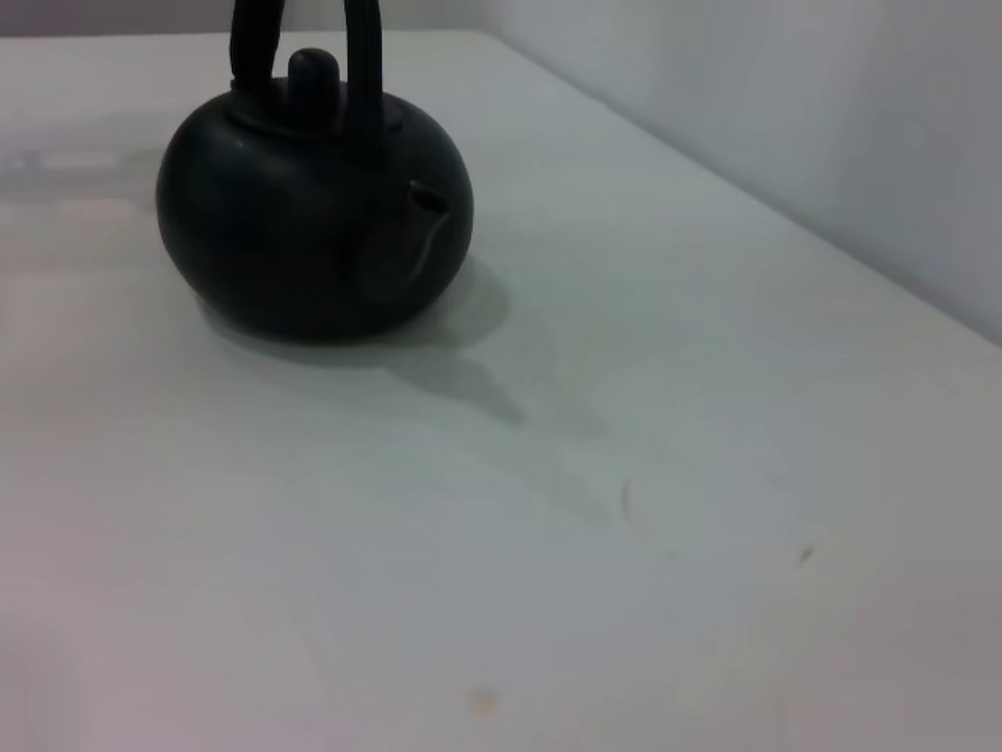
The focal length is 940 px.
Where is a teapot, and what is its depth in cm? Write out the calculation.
Pixel: (315, 218)
Edges: (160, 170), (465, 170)
Apparent size = 465 - 160 = 305 px
Real size ~ 12.1 cm
Distance = focal length * real size / apparent size = 940 * 12.1 / 305 = 37.3 cm
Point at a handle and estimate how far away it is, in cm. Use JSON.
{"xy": [364, 47], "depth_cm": 34.2}
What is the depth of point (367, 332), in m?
0.395
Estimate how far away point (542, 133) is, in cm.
64.2
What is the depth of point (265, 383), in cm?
37.4
